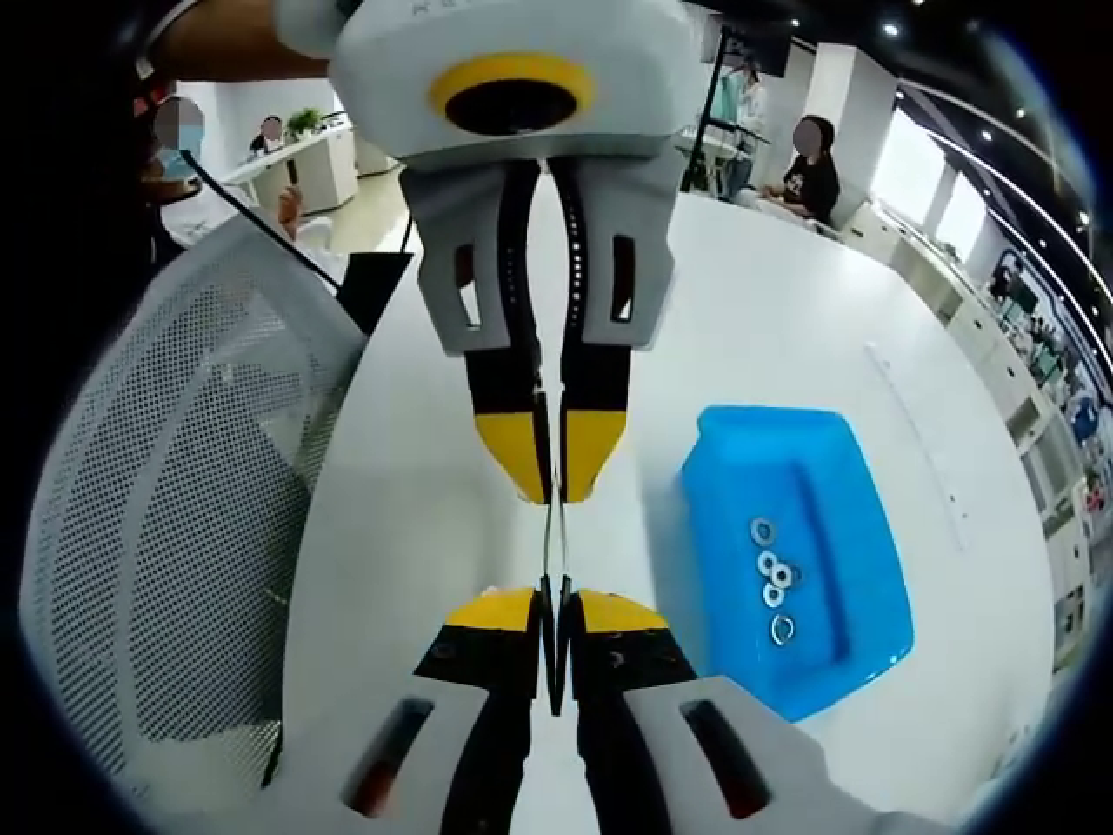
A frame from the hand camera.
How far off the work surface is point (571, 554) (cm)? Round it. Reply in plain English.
Its height is 0 centimeters.
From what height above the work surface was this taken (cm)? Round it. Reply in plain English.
It's 19 centimeters up.
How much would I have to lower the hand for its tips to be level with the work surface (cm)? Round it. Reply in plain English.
I'd estimate 5 centimeters.
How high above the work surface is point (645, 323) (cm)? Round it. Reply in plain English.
Its height is 13 centimeters.
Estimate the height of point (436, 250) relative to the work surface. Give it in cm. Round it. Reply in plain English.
Its height is 14 centimeters.
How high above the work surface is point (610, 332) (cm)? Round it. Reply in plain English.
It's 12 centimeters up.
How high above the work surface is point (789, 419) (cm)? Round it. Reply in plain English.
Its height is 5 centimeters.
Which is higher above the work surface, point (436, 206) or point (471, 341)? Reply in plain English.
It's point (436, 206).
